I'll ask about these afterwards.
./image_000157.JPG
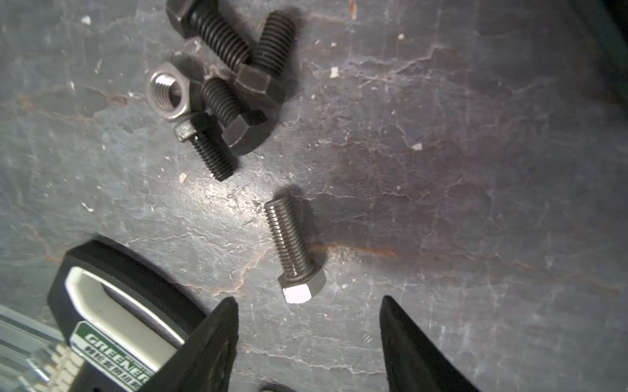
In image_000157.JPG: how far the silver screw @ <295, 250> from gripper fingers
About 1.1 inches straight-line.
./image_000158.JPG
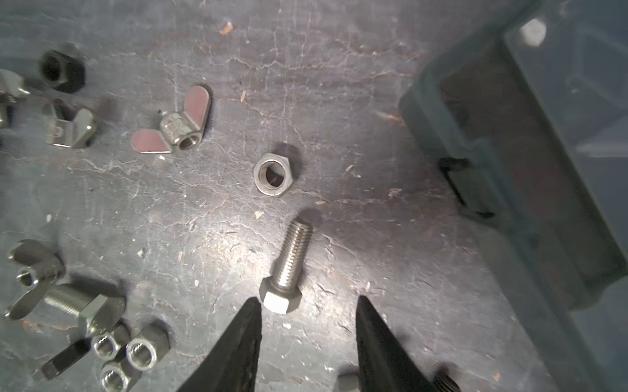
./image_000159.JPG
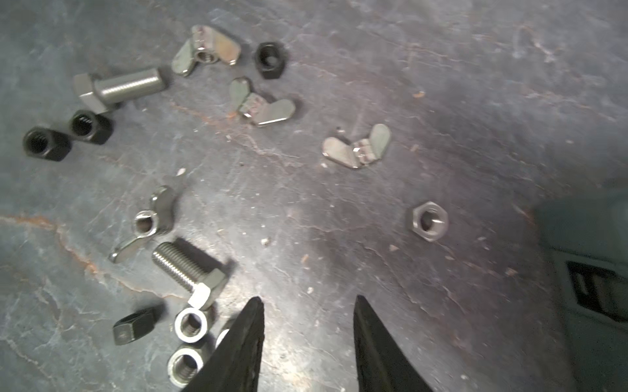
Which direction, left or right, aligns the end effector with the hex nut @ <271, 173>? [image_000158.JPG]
Should be left.
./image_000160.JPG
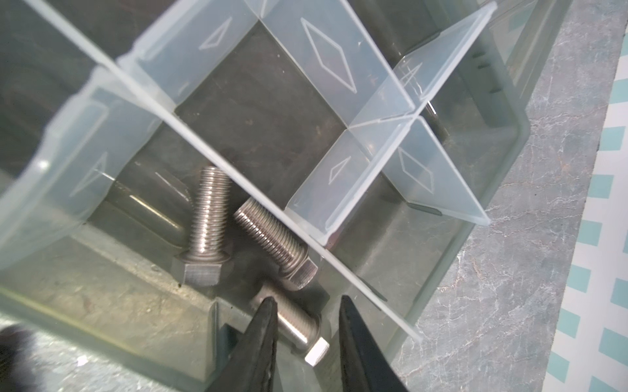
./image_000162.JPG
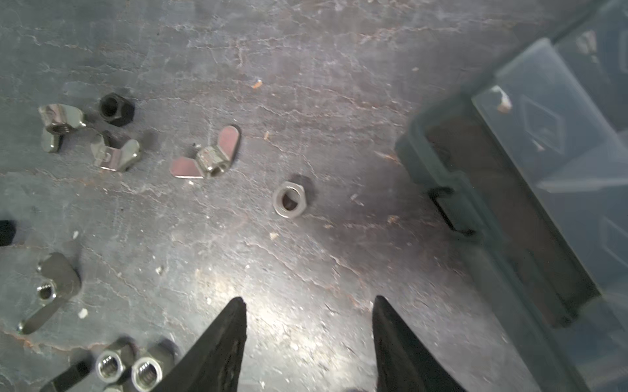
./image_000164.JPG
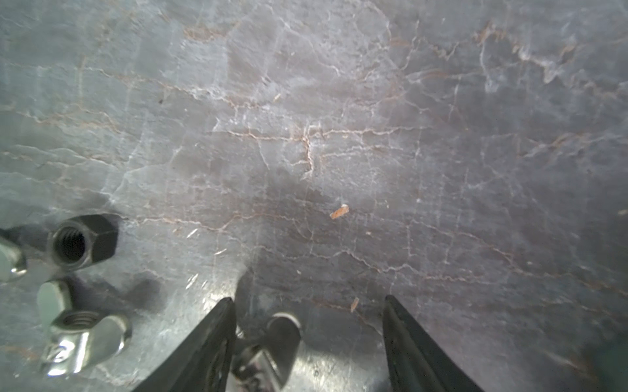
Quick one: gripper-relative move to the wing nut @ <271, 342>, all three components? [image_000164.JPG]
0.6 inches to the left, 0.4 inches down and 0.2 inches back to reach the wing nut @ <271, 342>.
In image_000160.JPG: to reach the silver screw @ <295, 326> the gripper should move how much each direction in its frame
I'd say 0.2 inches to the left, 1.2 inches down and 0.6 inches forward.
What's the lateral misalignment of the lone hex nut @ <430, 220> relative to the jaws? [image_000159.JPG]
Around 3.4 inches to the right.
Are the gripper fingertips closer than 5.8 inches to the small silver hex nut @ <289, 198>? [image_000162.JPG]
yes
